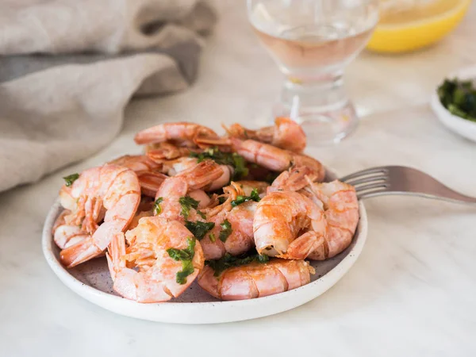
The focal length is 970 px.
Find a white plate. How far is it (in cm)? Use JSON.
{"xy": [194, 295], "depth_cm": 48.5}
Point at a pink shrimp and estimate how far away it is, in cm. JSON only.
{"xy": [267, 155], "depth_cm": 53.4}
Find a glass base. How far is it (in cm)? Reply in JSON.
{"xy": [319, 109], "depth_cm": 64.1}
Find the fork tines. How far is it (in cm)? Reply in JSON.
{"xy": [369, 181], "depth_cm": 55.1}
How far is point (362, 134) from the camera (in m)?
0.65
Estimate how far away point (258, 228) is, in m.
0.47
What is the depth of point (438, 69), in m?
0.72
